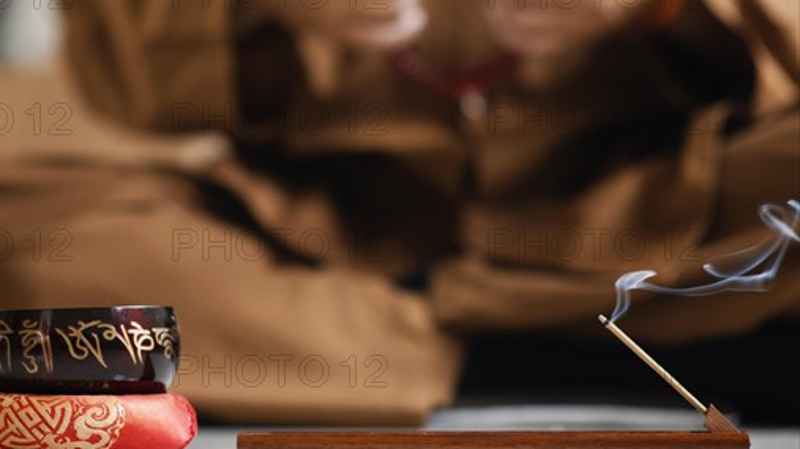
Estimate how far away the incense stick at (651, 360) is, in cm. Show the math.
Edge pixels: (598, 315), (706, 413)
True size ≈ 6.3 cm
Size in the image = √((706 − 598)² + (413 − 315)²) = 146 px
Focal length ≈ 2710 px
Distance = focal length × true size / size in the image = 2710 × 6.3 / 146 = 116.9 cm
